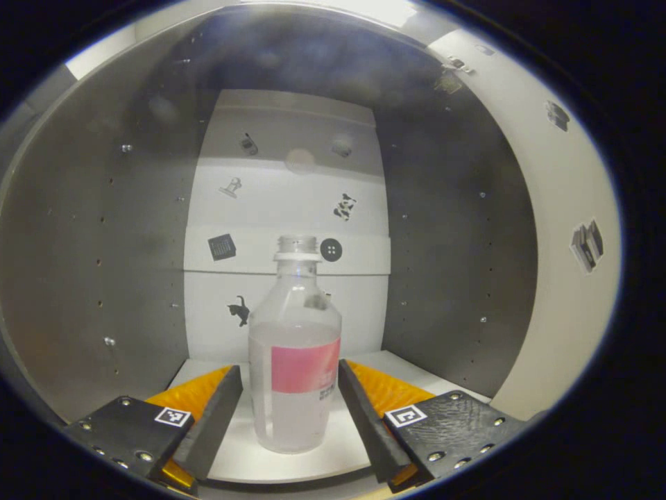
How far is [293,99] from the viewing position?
0.419 m

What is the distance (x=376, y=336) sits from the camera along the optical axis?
41.3cm

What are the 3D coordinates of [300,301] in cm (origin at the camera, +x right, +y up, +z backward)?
(-1.9, -3.5, -12.8)

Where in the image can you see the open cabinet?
(236, 455)

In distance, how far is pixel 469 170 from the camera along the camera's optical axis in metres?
0.246

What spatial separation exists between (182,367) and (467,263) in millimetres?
448

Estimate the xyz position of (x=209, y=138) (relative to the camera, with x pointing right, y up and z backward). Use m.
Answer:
(-0.230, 0.255, -0.336)

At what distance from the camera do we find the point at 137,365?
118mm

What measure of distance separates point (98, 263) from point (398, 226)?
0.442 metres

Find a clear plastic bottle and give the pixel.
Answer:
(296, 361)

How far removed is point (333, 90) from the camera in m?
0.415

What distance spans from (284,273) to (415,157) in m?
0.358

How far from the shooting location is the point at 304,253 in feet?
0.447

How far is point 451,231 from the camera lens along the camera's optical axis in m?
0.289

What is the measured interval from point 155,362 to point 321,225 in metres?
0.353

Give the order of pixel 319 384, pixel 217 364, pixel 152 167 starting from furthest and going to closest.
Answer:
pixel 217 364
pixel 152 167
pixel 319 384

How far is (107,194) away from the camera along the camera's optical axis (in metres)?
0.091

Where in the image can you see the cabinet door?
(562, 229)

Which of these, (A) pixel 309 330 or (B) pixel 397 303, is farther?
(B) pixel 397 303

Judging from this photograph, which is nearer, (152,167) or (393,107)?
(152,167)
